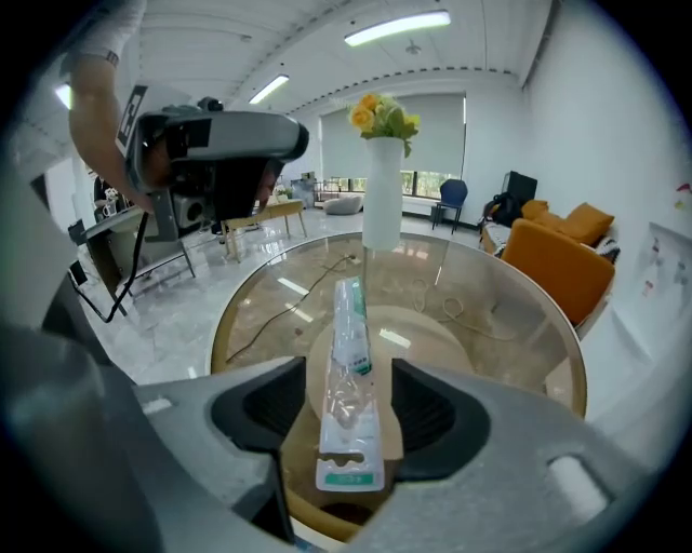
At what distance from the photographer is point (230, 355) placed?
172 mm

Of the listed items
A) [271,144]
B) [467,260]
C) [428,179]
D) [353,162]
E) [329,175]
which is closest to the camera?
[271,144]

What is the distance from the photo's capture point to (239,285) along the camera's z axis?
0.834ft

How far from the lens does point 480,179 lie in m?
2.252

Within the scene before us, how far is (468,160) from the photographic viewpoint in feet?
7.307

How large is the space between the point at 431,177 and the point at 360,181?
1.759m

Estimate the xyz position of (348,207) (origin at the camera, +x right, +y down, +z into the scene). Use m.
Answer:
(0.038, -1.454, 3.348)

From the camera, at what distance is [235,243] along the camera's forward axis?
1432mm

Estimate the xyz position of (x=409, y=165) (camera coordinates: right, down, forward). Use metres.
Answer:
(1.346, -2.377, 3.010)

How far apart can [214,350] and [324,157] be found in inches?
197.87

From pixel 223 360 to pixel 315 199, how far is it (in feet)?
16.011

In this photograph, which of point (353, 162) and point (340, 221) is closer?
point (340, 221)

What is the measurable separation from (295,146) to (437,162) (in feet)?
12.671

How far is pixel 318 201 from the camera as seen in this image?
4371mm

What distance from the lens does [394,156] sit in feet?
0.904

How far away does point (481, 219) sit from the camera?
1.634 meters

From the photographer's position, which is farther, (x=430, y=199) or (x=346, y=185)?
(x=346, y=185)
